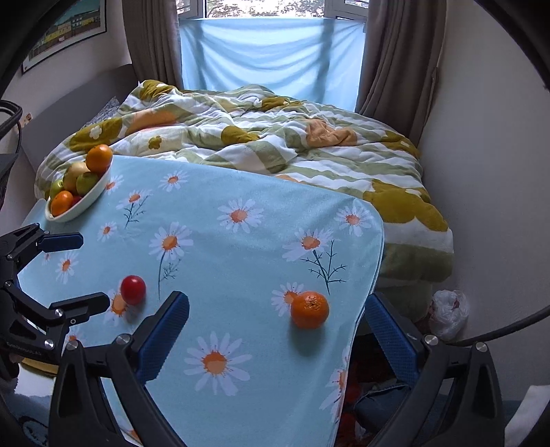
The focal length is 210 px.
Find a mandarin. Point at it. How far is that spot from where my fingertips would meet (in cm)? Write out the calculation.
Where the fingertips would meet: pixel (277, 293), depth ≈ 12.9 cm
Mandarin: pixel (309, 309), depth ≈ 17.3 cm
Ahead = object depth - fingertip depth = 17.3 - 12.9 = 4.4 cm
Right of the fingertips ≈ 2.9 cm
Down from the fingertips ≈ 2.8 cm
Straight-line distance = √(ahead² + right² + down²) = √(4.4² + 2.9² + 2.8²) = 6.0 cm
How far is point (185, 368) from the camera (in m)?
0.158
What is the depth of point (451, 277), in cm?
52.3
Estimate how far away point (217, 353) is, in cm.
17.1
